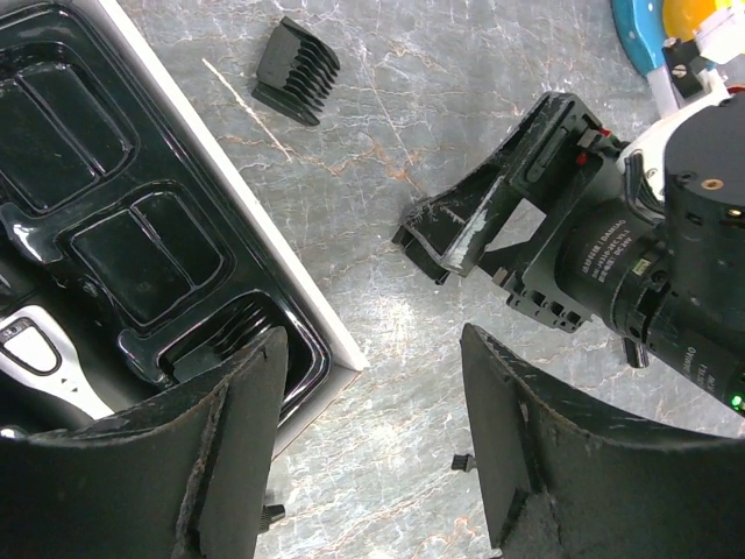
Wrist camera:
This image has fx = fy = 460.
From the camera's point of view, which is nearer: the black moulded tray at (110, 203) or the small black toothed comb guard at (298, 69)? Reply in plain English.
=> In the depth comparison of the black moulded tray at (110, 203) and the small black toothed comb guard at (298, 69), the closer one is the black moulded tray.
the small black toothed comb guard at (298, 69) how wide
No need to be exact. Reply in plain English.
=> The width across the small black toothed comb guard at (298, 69) works out to 44 millimeters.
